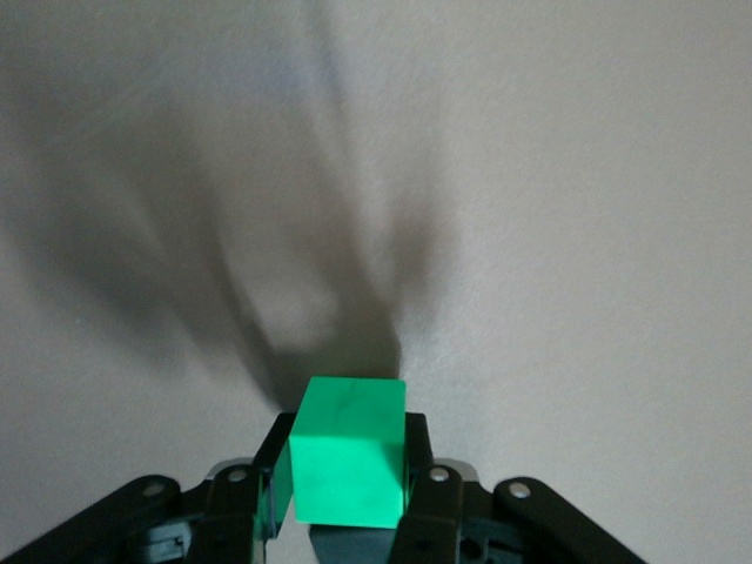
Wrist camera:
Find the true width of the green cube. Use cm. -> 3.3
